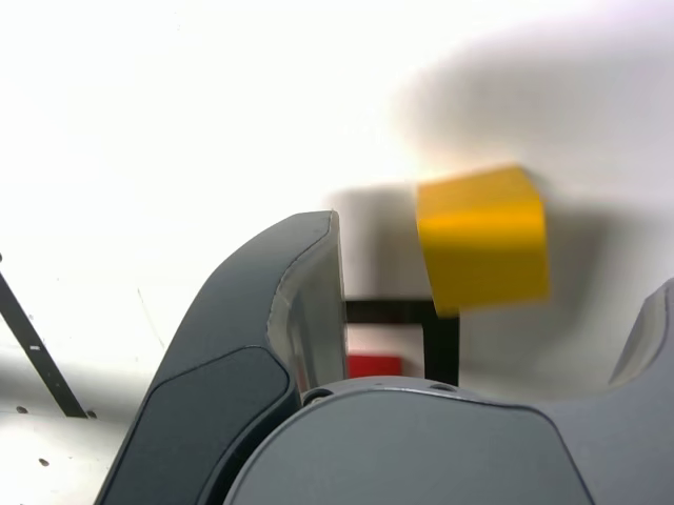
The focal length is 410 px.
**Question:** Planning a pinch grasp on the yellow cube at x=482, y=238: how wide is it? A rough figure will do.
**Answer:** 40 mm

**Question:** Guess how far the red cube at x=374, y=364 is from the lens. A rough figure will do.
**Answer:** 228 mm

